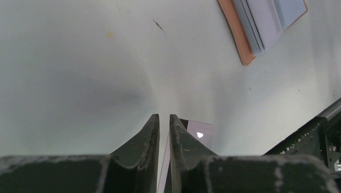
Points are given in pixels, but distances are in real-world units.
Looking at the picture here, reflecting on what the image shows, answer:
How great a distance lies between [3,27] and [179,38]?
0.124 meters

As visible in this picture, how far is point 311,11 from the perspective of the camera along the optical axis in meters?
0.327

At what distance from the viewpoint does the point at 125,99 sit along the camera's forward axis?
0.156m

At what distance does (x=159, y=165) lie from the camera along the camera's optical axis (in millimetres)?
174

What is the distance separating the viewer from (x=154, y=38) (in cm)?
16.8

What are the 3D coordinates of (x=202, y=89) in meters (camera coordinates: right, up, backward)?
(0.031, 0.007, -0.199)

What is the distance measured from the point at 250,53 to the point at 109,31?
15.8 cm

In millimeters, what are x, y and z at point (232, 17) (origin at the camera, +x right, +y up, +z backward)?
(64, 82, -214)

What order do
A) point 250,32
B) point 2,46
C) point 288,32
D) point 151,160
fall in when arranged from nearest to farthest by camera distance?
point 151,160 < point 2,46 < point 250,32 < point 288,32

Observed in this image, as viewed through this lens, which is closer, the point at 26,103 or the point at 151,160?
the point at 151,160

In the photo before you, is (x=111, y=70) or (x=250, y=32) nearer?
(x=111, y=70)

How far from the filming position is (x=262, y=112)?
25.6cm

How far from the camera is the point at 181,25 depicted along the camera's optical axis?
0.601 feet

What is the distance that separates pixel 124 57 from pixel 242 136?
16.0 centimetres

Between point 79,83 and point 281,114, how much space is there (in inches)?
10.18

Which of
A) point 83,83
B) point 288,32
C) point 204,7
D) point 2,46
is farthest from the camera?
point 288,32

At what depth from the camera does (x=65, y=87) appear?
0.132 metres

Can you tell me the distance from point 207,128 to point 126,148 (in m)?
0.131

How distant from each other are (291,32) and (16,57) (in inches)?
12.69

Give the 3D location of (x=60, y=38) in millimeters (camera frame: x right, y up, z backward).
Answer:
(-70, 37, -130)

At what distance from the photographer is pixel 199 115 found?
0.198 meters

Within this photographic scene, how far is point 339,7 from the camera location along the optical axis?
0.389m
